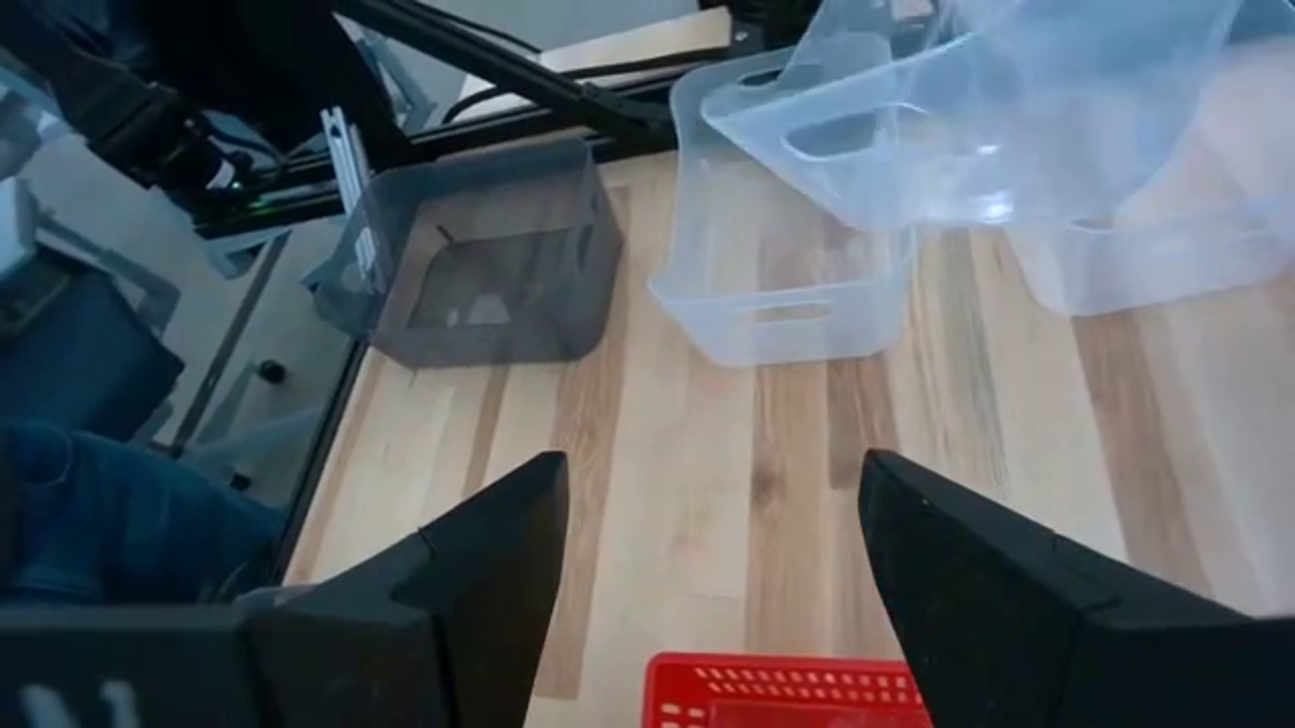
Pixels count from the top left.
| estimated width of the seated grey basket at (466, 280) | 23.2 centimeters |
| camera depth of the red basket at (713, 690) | 30.4 centimeters |
